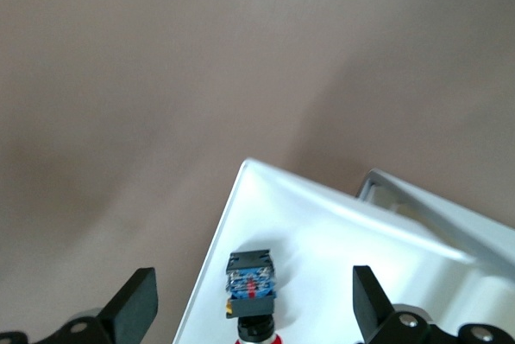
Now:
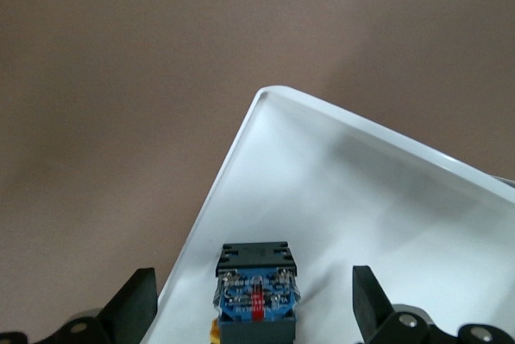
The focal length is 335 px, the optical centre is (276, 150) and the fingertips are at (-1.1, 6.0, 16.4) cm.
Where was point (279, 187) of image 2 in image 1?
[262, 217]
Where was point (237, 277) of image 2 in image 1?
[238, 274]
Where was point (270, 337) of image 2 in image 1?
[260, 307]
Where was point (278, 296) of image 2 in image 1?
[262, 284]
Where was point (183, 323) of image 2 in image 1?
[210, 301]
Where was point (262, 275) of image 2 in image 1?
[252, 272]
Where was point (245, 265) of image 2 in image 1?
[242, 267]
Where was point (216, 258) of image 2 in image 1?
[228, 260]
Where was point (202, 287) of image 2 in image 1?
[219, 278]
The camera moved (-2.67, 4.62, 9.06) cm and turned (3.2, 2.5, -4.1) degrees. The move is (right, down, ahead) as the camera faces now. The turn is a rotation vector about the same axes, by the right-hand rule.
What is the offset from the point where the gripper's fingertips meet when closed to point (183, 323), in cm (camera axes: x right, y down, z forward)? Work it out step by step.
Match in image 1: (210, 301)
Lens distortion: small
Without the rotation = (210, 301) rotated by (-3.2, -2.5, 4.1) degrees = (181, 320)
Shift in y = 320 - 323 = -3 px, too small to triangulate
Depth ≈ 20.6 cm
Right of the camera = (x - centre x) × depth / focal length = (183 - 276) × 20.6 / 335 = -5.7 cm
Down from the camera = (y - centre y) × depth / focal length = (323 - 150) × 20.6 / 335 = 10.6 cm
Offset = (right, down, depth) - fingertips = (-5.7, 10.6, 20.6) - (-1.1, 6.0, 16.4) = (-4.6, 4.6, 4.2) cm
Is that point where the fingertips would close? no
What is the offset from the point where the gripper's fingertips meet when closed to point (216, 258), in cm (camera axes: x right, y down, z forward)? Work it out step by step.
Match in image 1: (228, 260)
Lens distortion: small
Without the rotation = (228, 260) rotated by (-3.2, -2.5, 4.1) degrees = (203, 278)
Shift in y = 278 - 258 = 20 px
Pixels from centre = 278 - 150 = 128 px
Depth = (focal length × move down - pixels from centre × move ahead) / shift = (335 × 4.62 - 128 × 9.06) / 20 = (1547.7 - 1159.68) / 20 = 388.02 / 20 = 19.4 cm
Right of the camera = (x - centre x) × depth / focal length = (216 - 276) × 19.4 / 335 = -3.5 cm
Down from the camera = (y - centre y) × depth / focal length = (258 - 150) × 19.4 / 335 = 6.3 cm
Offset = (right, down, depth) - fingertips = (-3.5, 6.3, 19.4) - (-1.1, 6.0, 16.4) = (-2.4, 0.3, 3.0) cm
Is that point where the fingertips would close? no
